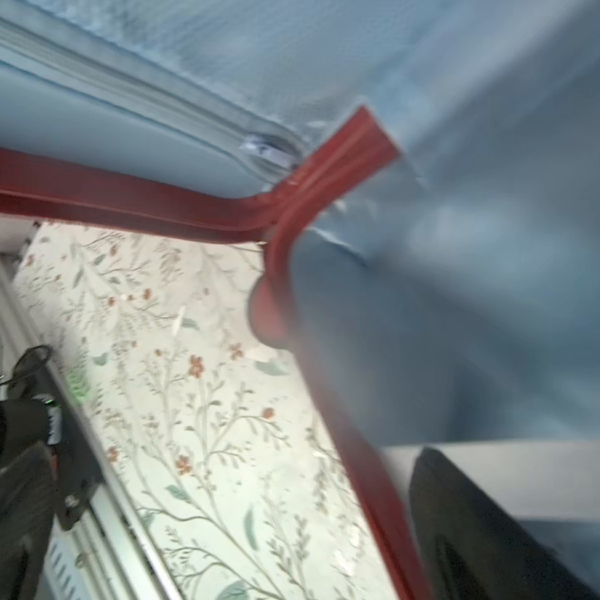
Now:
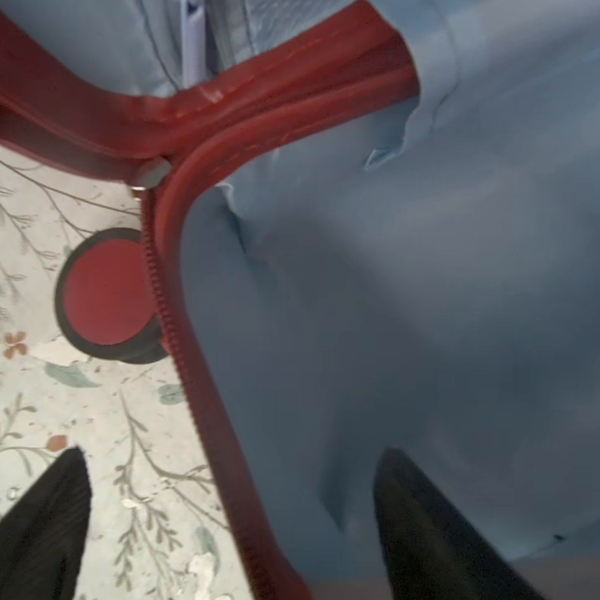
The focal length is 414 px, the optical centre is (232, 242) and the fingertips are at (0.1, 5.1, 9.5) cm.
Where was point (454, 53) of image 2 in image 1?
[413, 124]
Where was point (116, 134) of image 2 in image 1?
[242, 218]
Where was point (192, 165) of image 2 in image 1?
[285, 224]
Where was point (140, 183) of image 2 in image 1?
[263, 240]
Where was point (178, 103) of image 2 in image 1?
[277, 192]
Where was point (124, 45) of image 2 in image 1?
[235, 177]
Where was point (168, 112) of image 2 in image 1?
[272, 198]
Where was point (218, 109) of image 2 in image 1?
[297, 189]
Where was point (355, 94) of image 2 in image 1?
[365, 161]
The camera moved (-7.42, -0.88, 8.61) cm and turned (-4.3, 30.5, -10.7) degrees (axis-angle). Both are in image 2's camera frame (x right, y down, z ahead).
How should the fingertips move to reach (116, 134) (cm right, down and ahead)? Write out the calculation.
Same point in image 1: (242, 218)
Lens distortion: small
Corrected for the turn = (242, 218) rotated by (4.3, -30.5, 10.7) degrees = (11, 160)
Disparity in x = 11 - 116 = -105 px
Pixels from centre = 11 - 232 = -221 px
Depth = (focal length · move right - pixels from centre · move ahead) / disparity = (414 · (-7.42) - (-221) · 8.61) / (-105) = (-3071.88 - (-1902.81)) / (-105) = -1169.07 / (-105) = 11.1 cm
Right of the camera ≈ -3.1 cm
Down from the camera ≈ -2.7 cm
Offset = (right, down, depth) - fingertips = (-3.1, -2.7, 11.1) - (0.1, 5.1, 9.5) = (-3.2, -7.8, 1.6) cm
Would closing now pinch that exact spot? no
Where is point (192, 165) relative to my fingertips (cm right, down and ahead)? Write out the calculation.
Same point in image 1: (285, 224)
Lens distortion: small
Corrected for the turn = (285, 224) rotated by (4.3, -30.5, 10.7) degrees = (61, 178)
Disparity in x = 61 - 192 = -131 px
Pixels from centre = 61 - 232 = -171 px
Depth = (focal length · move right - pixels from centre · move ahead) / disparity = (414 · (-7.42) - (-171) · 8.61) / (-131) = (-3071.88 - (-1472.31)) / (-131) = -1599.57 / (-131) = 12.2 cm
Right of the camera ≈ -1.2 cm
Down from the camera ≈ -2.1 cm
Offset = (right, down, depth) - fingertips = (-1.2, -2.1, 12.2) - (0.1, 5.1, 9.5) = (-1.3, -7.2, 2.7) cm
Would closing now pinch that exact spot? no
